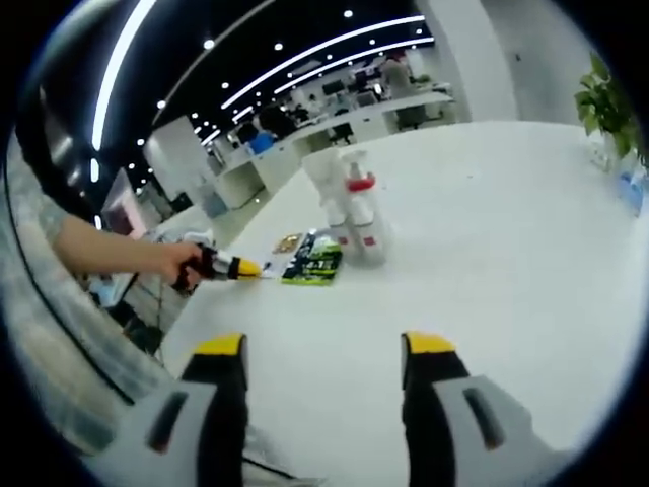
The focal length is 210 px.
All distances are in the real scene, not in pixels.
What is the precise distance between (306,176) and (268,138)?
243.6 cm

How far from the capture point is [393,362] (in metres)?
0.20

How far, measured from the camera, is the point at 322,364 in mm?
236

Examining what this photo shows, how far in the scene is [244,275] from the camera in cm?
41.0

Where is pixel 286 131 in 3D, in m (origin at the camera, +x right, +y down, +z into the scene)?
(-0.679, -1.947, 3.360)

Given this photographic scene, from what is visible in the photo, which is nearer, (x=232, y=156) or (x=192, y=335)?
(x=192, y=335)

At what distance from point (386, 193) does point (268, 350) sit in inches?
16.69

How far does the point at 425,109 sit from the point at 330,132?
1600 millimetres

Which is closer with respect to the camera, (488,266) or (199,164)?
(488,266)

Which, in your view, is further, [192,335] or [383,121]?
[383,121]

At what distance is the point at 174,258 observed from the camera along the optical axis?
30.9 cm

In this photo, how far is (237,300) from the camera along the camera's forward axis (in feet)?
1.33

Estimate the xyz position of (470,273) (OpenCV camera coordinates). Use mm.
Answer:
(201, 44, 242)

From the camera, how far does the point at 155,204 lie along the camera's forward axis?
414.3 cm

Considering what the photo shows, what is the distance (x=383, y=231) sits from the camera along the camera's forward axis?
12.50 inches

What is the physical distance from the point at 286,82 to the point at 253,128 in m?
2.77

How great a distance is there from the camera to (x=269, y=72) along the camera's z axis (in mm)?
3805

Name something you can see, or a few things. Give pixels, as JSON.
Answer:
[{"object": "white table", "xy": [507, 264]}, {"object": "plant", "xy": [608, 96]}]
